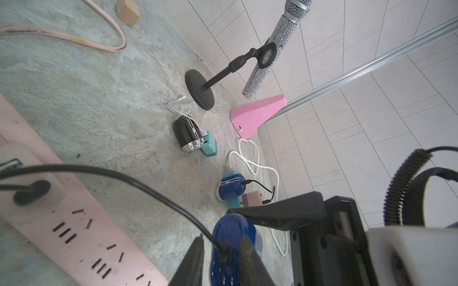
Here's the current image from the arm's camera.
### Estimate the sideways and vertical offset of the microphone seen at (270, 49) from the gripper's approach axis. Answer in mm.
114 millimetres right, 116 millimetres up

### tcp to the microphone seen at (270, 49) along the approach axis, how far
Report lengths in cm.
About 37.7 centimetres

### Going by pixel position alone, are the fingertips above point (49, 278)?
Yes

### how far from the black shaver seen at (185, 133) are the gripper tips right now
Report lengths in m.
About 0.245 metres

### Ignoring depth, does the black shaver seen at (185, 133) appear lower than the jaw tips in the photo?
No

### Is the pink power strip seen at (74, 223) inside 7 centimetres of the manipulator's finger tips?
No

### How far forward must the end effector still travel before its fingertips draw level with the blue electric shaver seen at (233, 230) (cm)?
About 2.0 centimetres

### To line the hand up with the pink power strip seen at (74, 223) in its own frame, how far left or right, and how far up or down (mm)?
136 millimetres left, 34 millimetres down

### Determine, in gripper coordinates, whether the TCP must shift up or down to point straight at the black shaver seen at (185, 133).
Down

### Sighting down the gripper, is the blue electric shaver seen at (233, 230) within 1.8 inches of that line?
Yes

